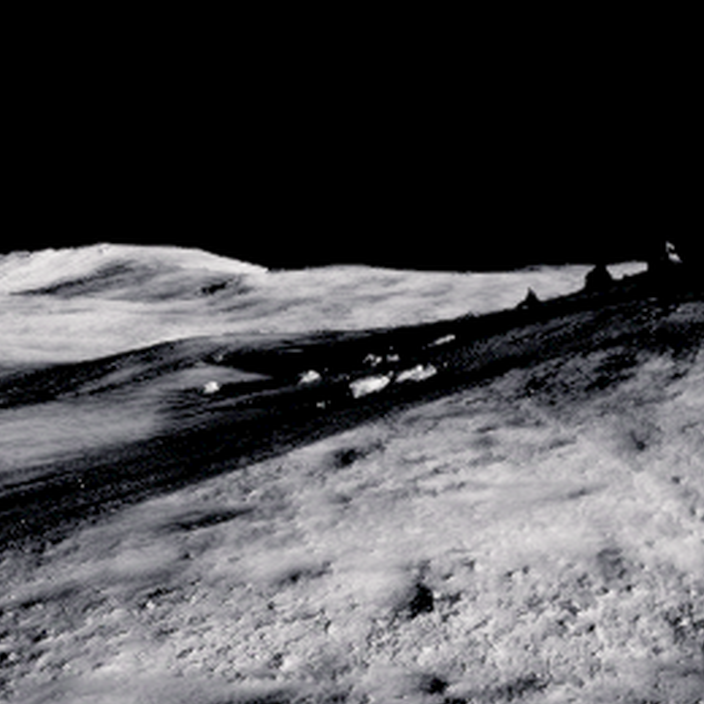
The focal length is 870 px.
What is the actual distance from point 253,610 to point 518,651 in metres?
2.06

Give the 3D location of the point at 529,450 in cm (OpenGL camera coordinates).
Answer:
(243, -139, -1154)

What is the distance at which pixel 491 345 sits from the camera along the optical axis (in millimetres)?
24047

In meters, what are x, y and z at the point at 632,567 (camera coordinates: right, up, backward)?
(2.68, -2.07, -7.82)

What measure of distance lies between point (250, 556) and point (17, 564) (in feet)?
6.70

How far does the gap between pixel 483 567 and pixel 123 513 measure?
3.95m

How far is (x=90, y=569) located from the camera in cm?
764

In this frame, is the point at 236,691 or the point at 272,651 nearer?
the point at 236,691

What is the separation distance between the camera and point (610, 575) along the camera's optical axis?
25.0 ft

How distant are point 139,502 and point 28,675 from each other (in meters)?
4.15

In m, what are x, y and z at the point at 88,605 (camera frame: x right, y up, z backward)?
(-2.02, -2.01, -6.83)

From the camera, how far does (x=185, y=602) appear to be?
678 centimetres

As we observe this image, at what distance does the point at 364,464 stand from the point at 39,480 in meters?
5.88

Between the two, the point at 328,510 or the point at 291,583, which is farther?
the point at 328,510

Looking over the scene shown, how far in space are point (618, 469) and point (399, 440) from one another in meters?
3.10

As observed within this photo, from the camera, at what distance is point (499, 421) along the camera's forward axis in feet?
43.2

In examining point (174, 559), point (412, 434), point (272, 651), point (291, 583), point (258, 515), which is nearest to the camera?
point (272, 651)

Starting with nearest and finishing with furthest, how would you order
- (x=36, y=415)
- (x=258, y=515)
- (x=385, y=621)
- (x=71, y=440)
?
(x=385, y=621) → (x=258, y=515) → (x=71, y=440) → (x=36, y=415)

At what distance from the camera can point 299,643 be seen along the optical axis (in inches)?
242

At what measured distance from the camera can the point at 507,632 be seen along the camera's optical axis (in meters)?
6.50

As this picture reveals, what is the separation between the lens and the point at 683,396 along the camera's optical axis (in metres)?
13.8

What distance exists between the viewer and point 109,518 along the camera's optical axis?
9.15 meters

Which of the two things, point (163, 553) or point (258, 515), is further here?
point (258, 515)
